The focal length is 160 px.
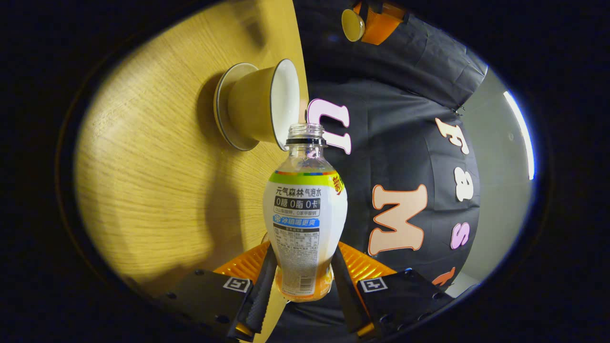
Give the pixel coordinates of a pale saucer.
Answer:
(220, 111)

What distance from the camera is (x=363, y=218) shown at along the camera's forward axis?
2.161 ft

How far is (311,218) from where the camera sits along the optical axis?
0.290 ft

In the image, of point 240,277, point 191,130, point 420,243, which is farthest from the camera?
point 420,243

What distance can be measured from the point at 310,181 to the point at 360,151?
0.73 m

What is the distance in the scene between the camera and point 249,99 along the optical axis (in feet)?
0.33

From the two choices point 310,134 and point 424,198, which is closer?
point 310,134

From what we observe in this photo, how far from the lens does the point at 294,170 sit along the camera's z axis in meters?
0.10

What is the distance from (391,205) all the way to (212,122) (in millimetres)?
770

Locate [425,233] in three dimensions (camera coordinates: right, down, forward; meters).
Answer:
(0.641, 0.353, 0.574)

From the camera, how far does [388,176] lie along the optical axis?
69.6 centimetres

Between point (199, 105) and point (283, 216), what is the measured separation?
0.12 m

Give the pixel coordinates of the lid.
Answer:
(352, 25)

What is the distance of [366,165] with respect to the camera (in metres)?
0.73

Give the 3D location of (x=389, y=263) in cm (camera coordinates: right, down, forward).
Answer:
(41.6, 49.9, 55.8)

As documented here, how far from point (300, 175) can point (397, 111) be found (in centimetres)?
101.6

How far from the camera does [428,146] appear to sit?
701 mm

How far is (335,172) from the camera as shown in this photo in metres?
0.11

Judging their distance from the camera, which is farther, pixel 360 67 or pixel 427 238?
pixel 360 67
